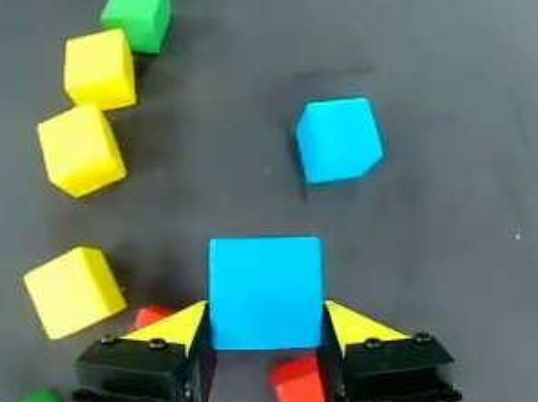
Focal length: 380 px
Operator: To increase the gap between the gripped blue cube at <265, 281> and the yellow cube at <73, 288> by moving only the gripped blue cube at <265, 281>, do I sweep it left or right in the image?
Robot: Right.
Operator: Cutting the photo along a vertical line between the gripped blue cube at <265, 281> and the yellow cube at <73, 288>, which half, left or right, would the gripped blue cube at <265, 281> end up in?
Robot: Right.
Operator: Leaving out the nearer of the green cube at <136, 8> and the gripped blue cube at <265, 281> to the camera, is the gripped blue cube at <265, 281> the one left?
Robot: No.
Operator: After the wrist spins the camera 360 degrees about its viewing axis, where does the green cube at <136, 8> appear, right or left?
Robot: Left.
